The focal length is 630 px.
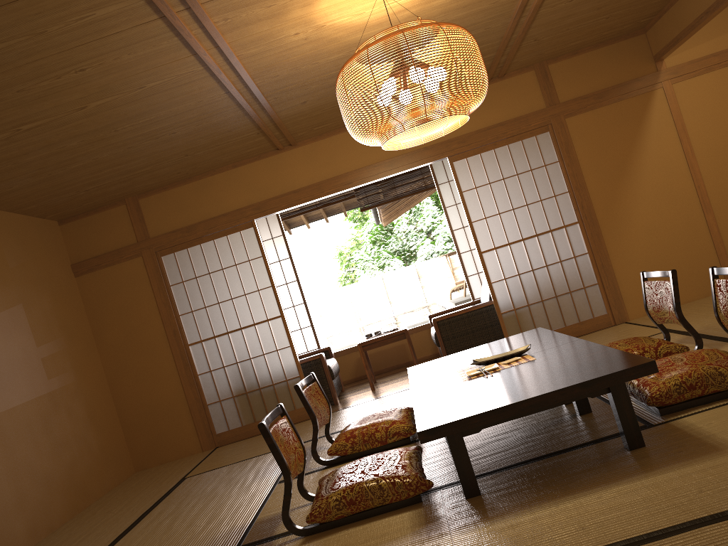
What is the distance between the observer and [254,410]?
8.90 m

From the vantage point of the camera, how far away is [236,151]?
5.55 m

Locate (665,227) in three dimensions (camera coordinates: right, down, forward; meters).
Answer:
(2.74, -0.52, 5.73)

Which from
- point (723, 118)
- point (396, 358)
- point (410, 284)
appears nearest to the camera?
point (723, 118)

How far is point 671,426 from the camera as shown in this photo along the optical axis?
9.03 ft

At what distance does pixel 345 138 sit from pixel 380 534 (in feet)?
13.4

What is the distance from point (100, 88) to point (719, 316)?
3.57 metres

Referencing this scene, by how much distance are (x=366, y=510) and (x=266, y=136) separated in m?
3.54

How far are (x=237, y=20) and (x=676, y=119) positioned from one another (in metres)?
4.27

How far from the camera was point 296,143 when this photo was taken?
5885 millimetres

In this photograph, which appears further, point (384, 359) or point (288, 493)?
point (384, 359)

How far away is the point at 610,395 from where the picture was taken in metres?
2.66

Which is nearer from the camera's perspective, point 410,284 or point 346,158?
point 346,158

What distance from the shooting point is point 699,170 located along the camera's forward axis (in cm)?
571

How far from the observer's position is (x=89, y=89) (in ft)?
11.5

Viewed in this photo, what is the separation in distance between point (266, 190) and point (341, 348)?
2.95m

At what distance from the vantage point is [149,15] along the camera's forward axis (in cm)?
295

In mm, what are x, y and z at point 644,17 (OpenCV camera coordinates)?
(2404, -2299, 5402)

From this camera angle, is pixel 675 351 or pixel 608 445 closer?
pixel 608 445

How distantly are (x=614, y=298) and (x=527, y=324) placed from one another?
9.20 feet

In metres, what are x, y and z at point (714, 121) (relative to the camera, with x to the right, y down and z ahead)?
(3.18, -1.48, 5.70)

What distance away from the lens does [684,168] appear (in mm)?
5721

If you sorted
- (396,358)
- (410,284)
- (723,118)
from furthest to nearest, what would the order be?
1. (410,284)
2. (396,358)
3. (723,118)
